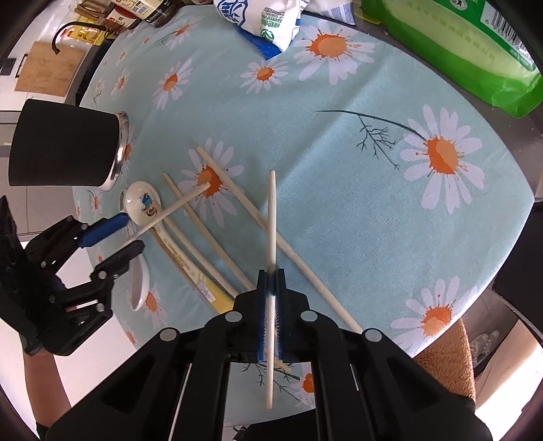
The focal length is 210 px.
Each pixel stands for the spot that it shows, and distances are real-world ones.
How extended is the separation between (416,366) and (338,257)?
0.076 metres

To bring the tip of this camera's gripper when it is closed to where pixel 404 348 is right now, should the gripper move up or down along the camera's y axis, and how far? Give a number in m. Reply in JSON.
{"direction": "down", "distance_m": 0.044}

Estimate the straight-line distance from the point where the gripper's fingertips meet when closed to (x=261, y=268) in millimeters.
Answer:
11

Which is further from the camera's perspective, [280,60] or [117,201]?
[117,201]

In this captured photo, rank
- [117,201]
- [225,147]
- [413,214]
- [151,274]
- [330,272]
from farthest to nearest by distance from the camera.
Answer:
1. [117,201]
2. [151,274]
3. [225,147]
4. [330,272]
5. [413,214]

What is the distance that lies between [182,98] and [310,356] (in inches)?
8.46

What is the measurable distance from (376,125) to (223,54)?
5.72 inches

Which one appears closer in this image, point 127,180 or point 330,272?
point 330,272

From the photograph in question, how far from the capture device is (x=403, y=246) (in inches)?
3.86

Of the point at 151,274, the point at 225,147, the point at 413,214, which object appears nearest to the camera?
the point at 413,214

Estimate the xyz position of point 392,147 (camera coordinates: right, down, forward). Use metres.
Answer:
(0.069, -0.044, 0.096)

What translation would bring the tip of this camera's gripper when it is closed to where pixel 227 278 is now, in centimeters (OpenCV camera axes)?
(-3.1, 0.2, 1.5)

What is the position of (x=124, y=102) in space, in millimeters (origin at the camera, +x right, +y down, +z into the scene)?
(-213, -180, 211)

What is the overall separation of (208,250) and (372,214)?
11.4cm

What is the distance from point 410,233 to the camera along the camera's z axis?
0.315 feet

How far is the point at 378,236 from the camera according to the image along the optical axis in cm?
10.4

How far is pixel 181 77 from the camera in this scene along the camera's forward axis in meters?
0.158

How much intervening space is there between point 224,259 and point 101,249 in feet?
0.863

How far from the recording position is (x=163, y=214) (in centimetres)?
16.3

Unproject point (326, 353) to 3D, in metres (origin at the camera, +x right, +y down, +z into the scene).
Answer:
(0.019, 0.042, 0.057)

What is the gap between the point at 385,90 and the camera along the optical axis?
0.092 m

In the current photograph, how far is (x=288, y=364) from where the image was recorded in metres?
0.132

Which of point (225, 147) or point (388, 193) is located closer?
point (388, 193)

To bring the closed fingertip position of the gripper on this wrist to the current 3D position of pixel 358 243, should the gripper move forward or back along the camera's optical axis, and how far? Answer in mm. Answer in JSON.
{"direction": "back", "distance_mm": 20}

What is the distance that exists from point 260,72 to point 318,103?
5.4 centimetres

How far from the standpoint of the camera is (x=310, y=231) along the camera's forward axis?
0.394ft

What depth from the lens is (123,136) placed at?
20.0 centimetres
